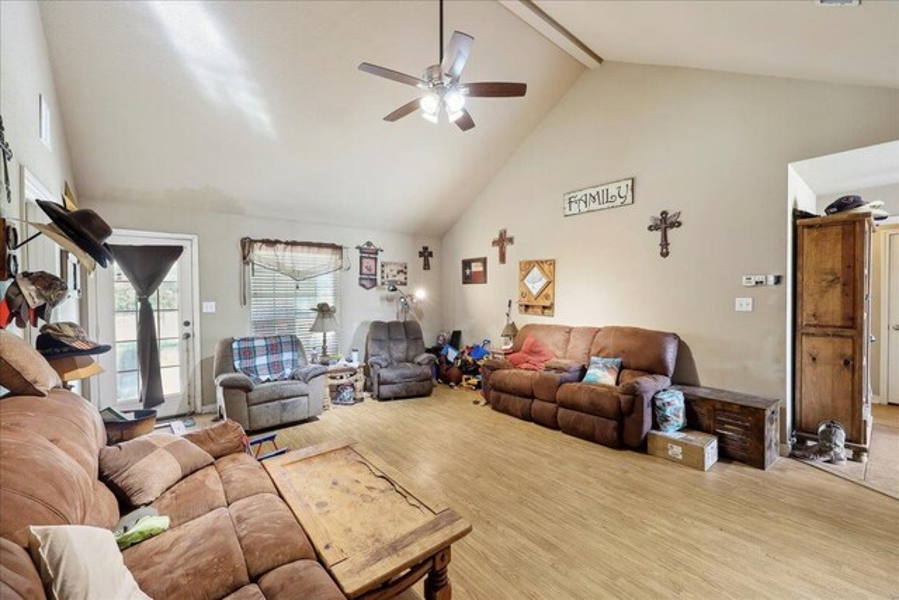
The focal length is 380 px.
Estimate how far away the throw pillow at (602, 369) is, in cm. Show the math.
Edges: (585, 371), (620, 371)
Actual size ~ 34.6 cm
Size in pixels = 620 - 585 = 35 px
Depth = focal length * actual size / size in pixels = 380 * 34.6 / 35 = 375.7 cm
